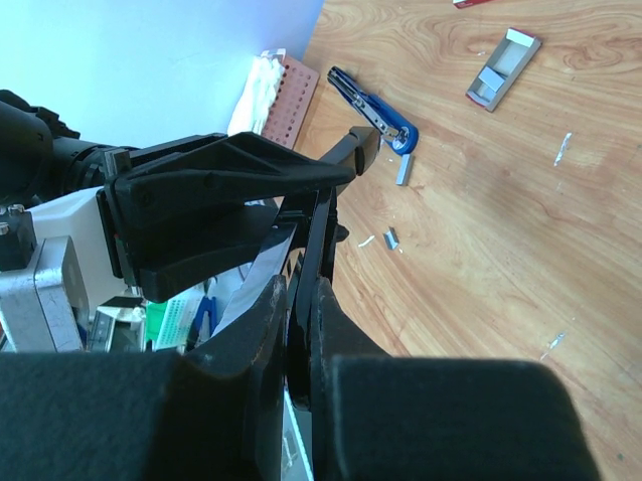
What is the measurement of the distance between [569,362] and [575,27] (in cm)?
26.0

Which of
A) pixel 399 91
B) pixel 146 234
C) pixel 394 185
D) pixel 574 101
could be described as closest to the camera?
pixel 146 234

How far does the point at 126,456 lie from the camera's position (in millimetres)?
29

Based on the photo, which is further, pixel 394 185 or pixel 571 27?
pixel 394 185

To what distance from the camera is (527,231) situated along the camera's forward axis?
12.12 inches

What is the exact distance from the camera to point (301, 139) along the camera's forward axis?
784 mm

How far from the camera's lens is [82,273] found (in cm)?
17.8

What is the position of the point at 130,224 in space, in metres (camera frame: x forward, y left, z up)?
(0.186, 0.091, 0.007)

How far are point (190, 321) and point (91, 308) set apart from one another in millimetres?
986

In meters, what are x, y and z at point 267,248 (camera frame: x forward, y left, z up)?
(0.179, 0.025, -0.003)

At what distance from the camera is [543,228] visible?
11.68 inches

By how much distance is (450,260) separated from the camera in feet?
1.222

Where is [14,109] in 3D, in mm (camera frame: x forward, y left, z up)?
(214, 171, 73)

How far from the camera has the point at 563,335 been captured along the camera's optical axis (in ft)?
0.877

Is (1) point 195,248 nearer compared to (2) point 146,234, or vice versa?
(2) point 146,234

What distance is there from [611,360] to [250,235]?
0.233 m

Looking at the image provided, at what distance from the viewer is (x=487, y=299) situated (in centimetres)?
32.6

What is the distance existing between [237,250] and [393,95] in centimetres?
38.9

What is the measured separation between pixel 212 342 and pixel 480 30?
44.3cm

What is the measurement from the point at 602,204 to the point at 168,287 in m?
0.281

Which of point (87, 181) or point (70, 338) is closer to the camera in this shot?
point (70, 338)

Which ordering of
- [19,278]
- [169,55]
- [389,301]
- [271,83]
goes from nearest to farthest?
[19,278]
[389,301]
[271,83]
[169,55]

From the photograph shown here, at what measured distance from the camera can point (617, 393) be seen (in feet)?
0.768
